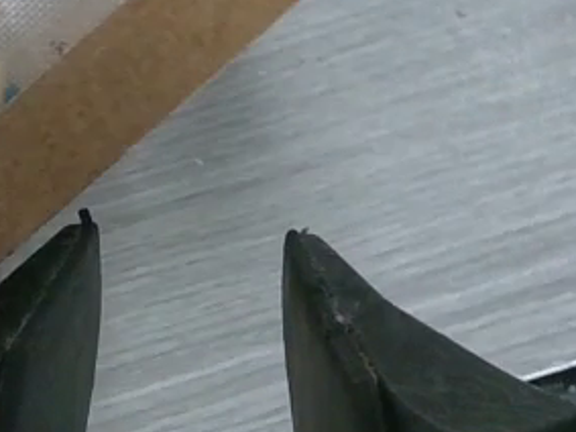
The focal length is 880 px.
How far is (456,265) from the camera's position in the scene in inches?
9.25

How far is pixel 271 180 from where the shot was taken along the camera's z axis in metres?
0.221

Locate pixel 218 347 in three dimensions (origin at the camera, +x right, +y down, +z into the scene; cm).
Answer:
(-1.8, 3.4, 22.9)

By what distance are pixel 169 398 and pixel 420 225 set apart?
79 millimetres

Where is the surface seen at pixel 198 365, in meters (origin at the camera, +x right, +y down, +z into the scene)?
(-0.024, 0.038, 0.230)

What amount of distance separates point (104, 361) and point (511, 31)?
13.2 centimetres

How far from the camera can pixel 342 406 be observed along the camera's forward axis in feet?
0.290

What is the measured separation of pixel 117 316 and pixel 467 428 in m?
0.165

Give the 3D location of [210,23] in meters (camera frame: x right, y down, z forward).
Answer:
(-0.014, -0.033, 0.150)

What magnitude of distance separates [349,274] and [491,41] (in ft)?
0.397

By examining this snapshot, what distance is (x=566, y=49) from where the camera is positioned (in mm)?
226

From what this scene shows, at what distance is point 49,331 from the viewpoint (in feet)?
0.340

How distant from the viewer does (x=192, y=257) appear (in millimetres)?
222

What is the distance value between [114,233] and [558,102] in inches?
4.60

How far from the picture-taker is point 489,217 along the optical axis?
0.233m

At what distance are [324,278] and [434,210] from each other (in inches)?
4.62

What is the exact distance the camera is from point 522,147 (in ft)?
0.755

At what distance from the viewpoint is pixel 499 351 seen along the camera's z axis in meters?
0.243
